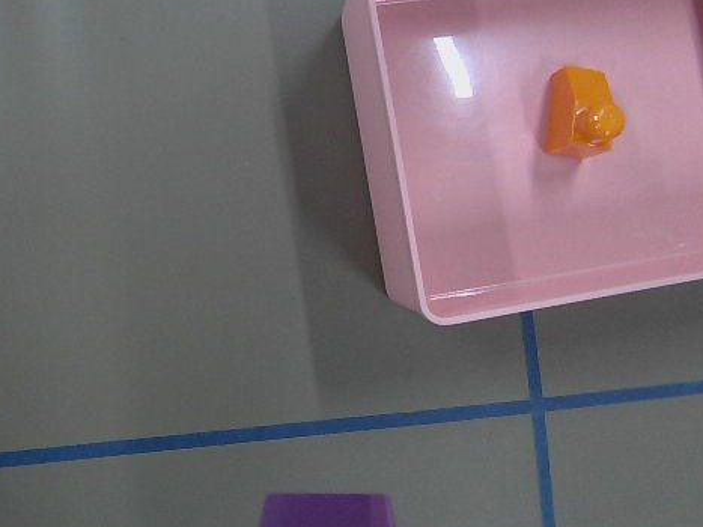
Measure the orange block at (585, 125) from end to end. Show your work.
Actual size: about 6.5 cm
Edge pixels: (582, 159), (590, 70)
Size in pixels = sqrt((590 - 582)^2 + (159 - 70)^2) = 89 px
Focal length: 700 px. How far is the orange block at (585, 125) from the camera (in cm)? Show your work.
Distance from the camera = focal length * actual size / size in pixels = 700 * 6.5 / 89 = 51.1 cm
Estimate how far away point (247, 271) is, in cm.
49.6
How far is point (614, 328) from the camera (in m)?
0.523
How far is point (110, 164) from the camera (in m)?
0.491
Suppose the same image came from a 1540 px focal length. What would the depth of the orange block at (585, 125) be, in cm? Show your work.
Distance from the camera = focal length * actual size / size in pixels = 1540 * 6.5 / 89 = 112.5 cm
